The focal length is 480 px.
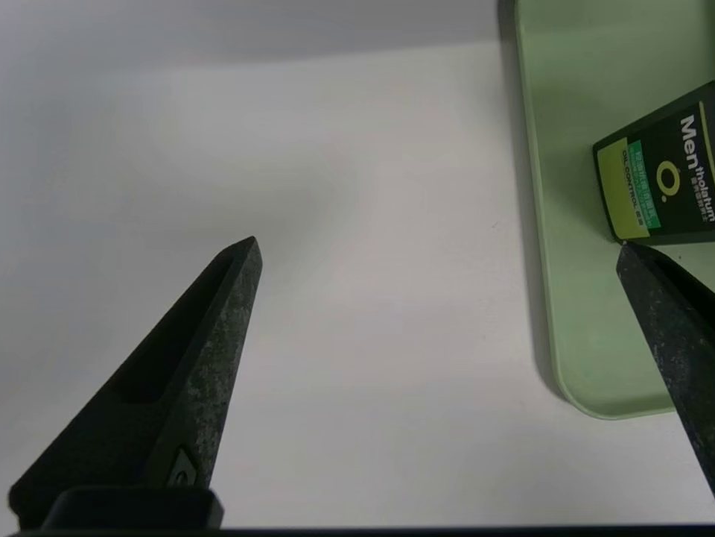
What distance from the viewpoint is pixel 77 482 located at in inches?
2.58

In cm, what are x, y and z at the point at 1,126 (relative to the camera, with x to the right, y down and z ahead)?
(-19.6, -7.8, 28.2)

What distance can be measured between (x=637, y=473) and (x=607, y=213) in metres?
0.156

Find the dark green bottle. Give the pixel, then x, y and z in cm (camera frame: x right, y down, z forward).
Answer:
(684, 187), at (14.1, -3.5, 19.4)

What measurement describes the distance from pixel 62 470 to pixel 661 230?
0.802ft

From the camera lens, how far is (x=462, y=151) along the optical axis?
0.903 feet

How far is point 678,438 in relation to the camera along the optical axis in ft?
0.882

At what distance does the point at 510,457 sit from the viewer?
0.272m

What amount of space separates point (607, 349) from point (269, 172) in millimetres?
221

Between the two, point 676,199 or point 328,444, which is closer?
point 676,199

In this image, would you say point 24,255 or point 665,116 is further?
point 24,255

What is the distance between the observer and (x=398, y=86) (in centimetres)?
27.7

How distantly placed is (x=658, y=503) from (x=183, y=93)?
366mm

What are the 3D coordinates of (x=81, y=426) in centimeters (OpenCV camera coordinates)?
(-4.0, 2.3, 7.4)

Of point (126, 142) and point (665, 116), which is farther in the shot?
point (126, 142)

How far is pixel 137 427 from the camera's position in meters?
0.073

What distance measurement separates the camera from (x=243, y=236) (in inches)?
10.91

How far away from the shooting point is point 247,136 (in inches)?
10.96
